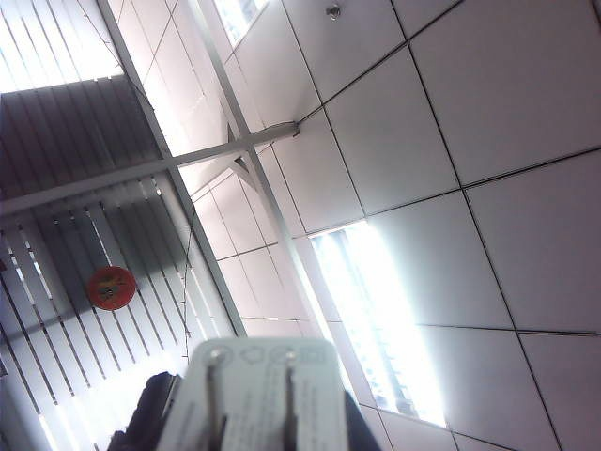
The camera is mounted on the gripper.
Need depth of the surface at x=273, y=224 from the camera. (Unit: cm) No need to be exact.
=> 236 centimetres
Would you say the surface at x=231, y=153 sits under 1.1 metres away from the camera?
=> no
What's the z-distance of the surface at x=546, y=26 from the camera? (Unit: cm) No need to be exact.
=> 121 centimetres
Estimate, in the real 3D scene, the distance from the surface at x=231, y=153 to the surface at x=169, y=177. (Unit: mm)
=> 338 millimetres
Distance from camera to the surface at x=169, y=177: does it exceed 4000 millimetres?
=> no
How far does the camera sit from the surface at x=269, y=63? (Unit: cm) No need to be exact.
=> 236 centimetres
